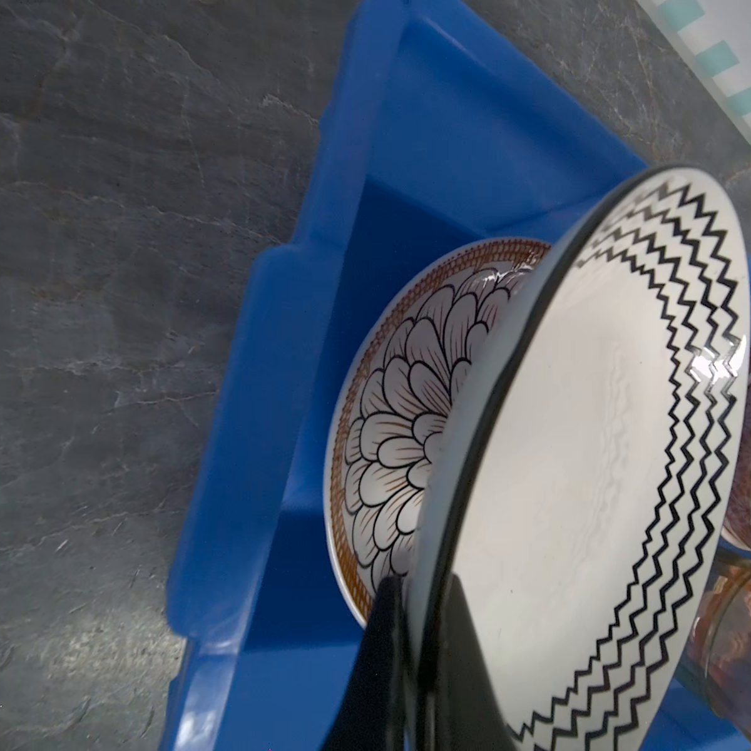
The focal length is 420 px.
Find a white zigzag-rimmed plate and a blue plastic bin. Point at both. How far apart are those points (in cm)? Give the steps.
White zigzag-rimmed plate: pixel (572, 514), depth ≈ 17.6 cm
Blue plastic bin: pixel (464, 152), depth ≈ 16.4 cm
Difference across the image ≈ 14.4 cm
Depth difference = 17.6 - 16.4 = 1.2 cm
Straight-line distance = sqrt(difference across the image^2 + depth difference^2) = sqrt(14.4^2 + 1.2^2) = 14.4 cm
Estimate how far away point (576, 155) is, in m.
0.150
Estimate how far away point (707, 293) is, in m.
0.167
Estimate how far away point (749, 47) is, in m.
0.350
